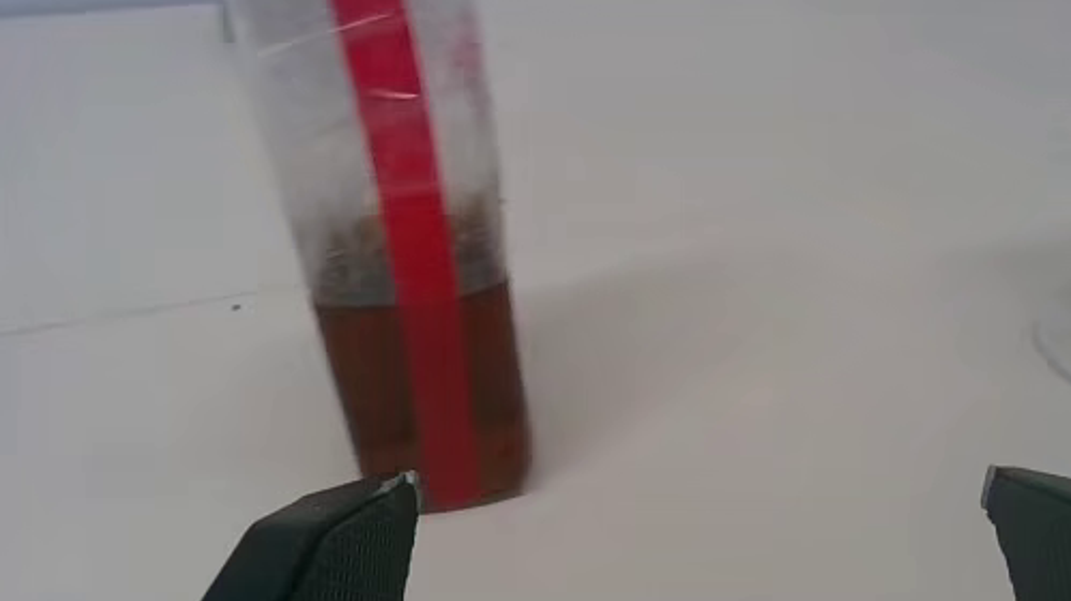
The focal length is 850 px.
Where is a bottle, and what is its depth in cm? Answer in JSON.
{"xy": [389, 228], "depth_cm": 16.7}
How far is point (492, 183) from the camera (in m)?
0.173
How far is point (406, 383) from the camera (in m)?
0.189
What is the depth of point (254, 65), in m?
0.151
